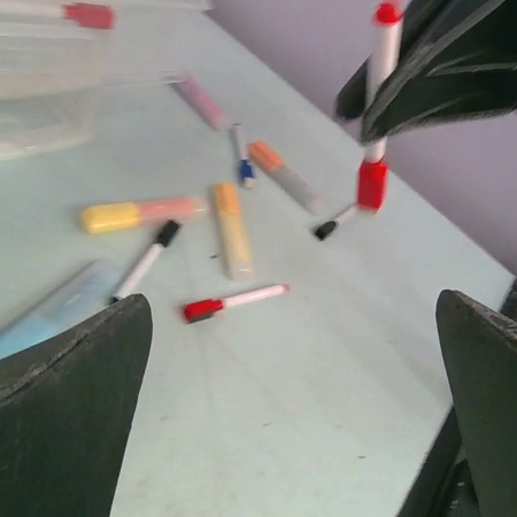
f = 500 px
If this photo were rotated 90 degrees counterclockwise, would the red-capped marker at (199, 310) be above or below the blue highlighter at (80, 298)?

above

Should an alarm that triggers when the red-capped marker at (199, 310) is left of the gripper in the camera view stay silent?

no

